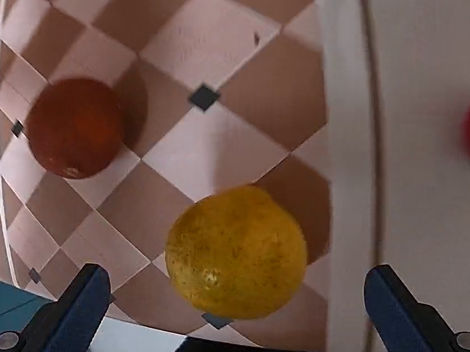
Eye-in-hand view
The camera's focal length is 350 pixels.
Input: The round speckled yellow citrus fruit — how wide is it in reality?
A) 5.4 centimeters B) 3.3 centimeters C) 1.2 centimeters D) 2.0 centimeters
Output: A)
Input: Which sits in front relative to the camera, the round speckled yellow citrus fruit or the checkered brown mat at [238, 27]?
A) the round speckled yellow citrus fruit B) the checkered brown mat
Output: A)
